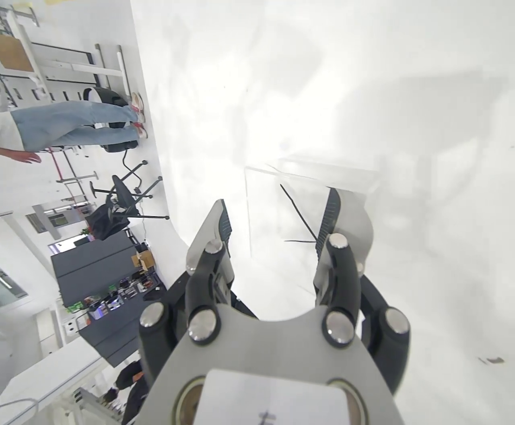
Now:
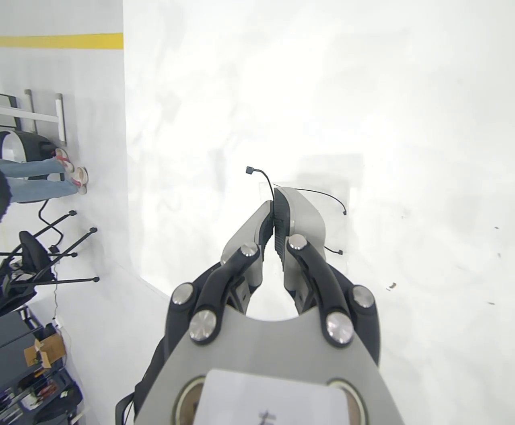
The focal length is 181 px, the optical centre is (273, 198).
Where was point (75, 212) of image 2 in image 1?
[146, 162]
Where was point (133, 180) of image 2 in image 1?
[160, 141]
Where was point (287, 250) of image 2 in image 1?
moved
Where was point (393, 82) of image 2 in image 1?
out of view
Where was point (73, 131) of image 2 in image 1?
[133, 84]
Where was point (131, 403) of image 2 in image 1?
hidden
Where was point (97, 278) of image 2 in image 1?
[167, 217]
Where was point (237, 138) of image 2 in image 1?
[261, 85]
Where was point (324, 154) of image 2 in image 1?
[414, 112]
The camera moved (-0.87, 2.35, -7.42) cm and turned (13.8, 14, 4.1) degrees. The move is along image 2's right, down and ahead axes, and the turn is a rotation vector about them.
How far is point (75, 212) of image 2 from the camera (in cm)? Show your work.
Same point in image 1: (146, 162)
Lens distortion: small
With the camera's turn undone = (146, 162) rotated by (-13.8, -14, -4.1) degrees = (66, 216)
Disparity in x = 66 - 75 = -9 px, too small to triangulate
Estimated depth ≈ 199.1 cm
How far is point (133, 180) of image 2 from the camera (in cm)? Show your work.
Same point in image 1: (160, 141)
Lens distortion: small
With the camera's turn undone = (160, 141) rotated by (-13.8, -14, -4.1) degrees = (90, 191)
Disparity in x = 90 - 133 = -43 px
Pixels from centre = 90 - 273 = -183 px
Depth = (focal length * move right - pixels from centre * move ahead) / disparity = (181 * (-0.87) - (-183) * (-7.42)) / (-43) = (-157.47 - 1357.86) / (-43) = -1515.33 / (-43) = 35.2 cm
